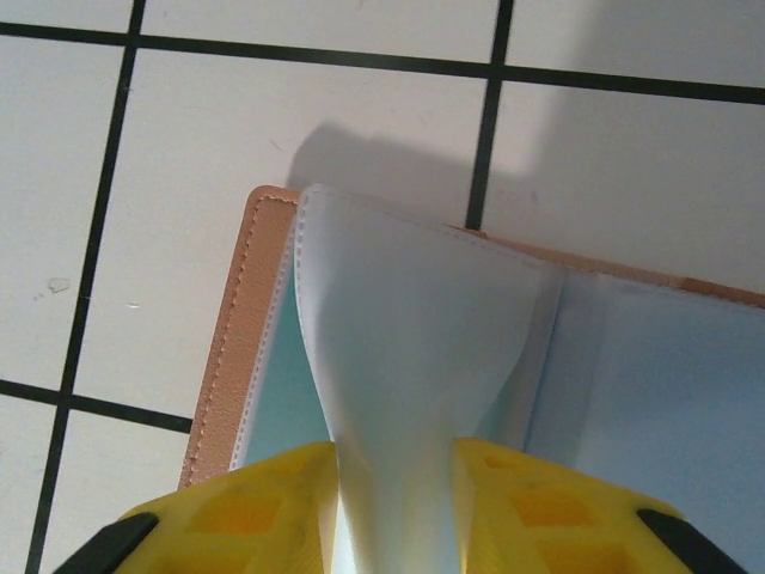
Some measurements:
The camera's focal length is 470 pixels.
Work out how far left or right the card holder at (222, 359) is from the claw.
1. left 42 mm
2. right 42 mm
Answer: 1. left 42 mm
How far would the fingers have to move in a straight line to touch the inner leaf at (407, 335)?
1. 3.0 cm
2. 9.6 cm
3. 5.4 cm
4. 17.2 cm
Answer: 1. 3.0 cm
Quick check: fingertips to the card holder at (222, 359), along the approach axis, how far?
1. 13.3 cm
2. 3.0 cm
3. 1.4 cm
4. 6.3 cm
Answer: 2. 3.0 cm
